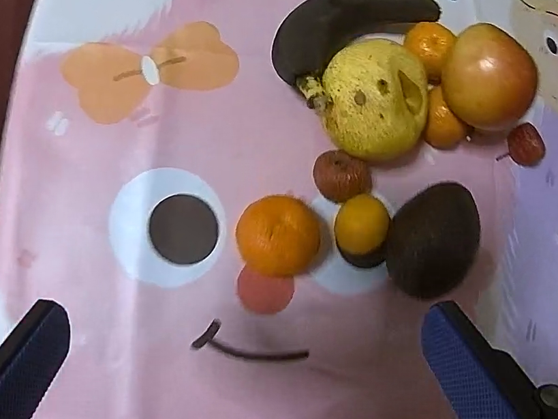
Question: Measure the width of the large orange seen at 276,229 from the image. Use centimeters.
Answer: 4.5cm.

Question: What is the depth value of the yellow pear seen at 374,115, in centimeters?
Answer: 20.4cm.

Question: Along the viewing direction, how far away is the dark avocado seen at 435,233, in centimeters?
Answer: 21.0cm.

